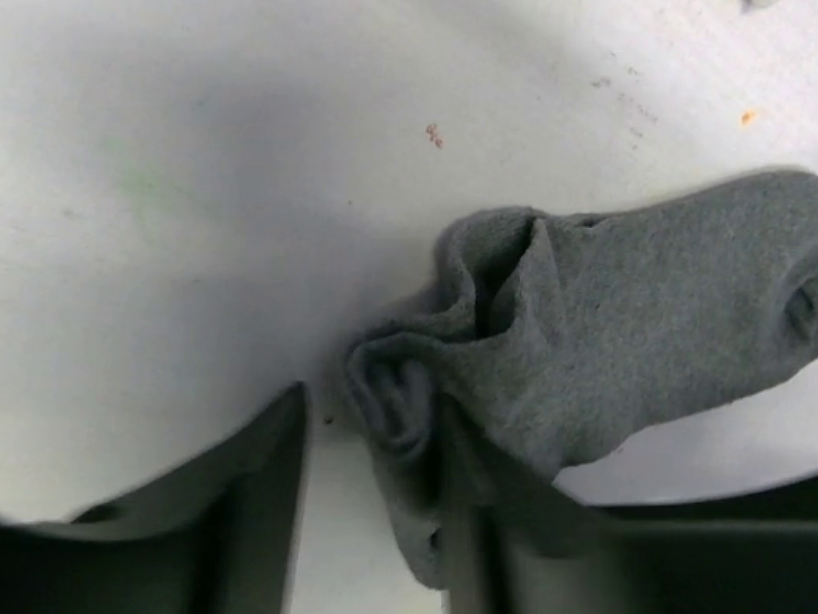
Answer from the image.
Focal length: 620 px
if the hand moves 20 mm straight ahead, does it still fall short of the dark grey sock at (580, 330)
Yes.

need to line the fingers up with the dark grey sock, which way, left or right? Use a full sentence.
Measured against the claw, the dark grey sock lies right.

